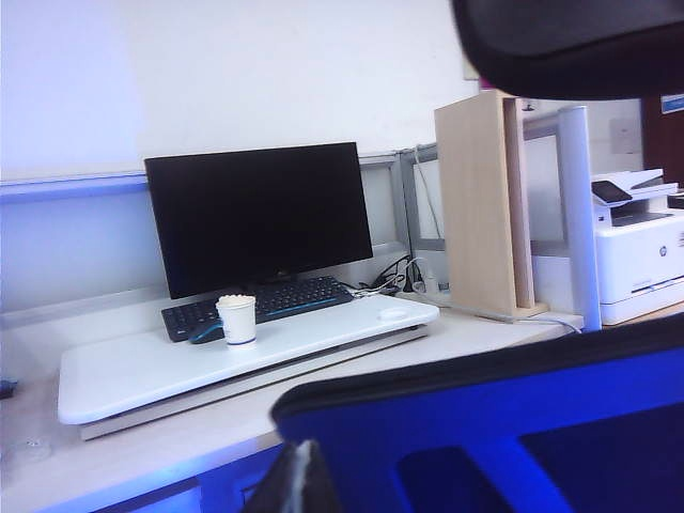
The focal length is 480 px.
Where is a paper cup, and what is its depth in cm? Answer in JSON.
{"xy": [237, 319], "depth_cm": 90.5}
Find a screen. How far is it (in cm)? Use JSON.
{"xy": [262, 214], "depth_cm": 119.8}
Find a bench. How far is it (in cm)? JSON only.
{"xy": [215, 433], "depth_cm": 68.9}
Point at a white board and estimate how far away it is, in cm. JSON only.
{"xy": [140, 369], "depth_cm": 86.1}
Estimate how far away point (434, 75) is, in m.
1.55
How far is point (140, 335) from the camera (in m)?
1.10
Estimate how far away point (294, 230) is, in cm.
124.0
